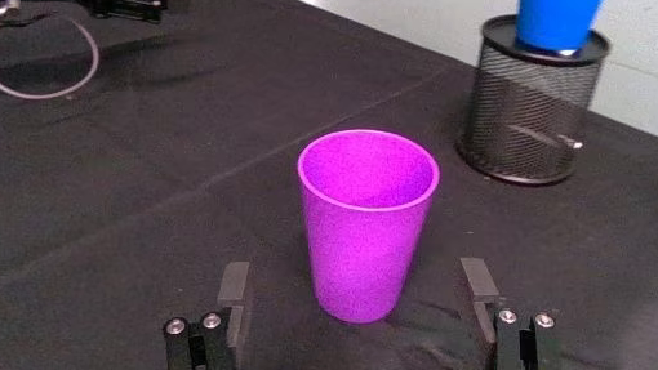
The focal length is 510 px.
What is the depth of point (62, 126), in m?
0.407
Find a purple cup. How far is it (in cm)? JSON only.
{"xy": [368, 179], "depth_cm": 27.1}
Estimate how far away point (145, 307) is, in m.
0.256
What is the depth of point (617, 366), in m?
0.236
